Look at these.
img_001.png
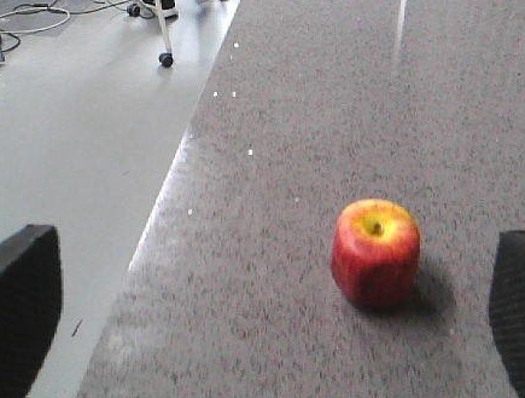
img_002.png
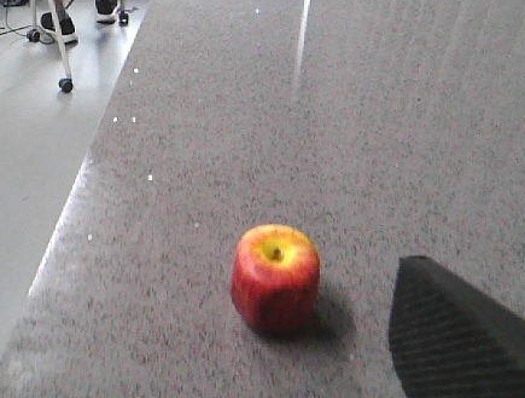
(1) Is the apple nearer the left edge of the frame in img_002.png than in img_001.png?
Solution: yes
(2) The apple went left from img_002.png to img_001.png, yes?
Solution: no
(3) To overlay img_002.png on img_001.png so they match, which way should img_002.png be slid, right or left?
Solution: right
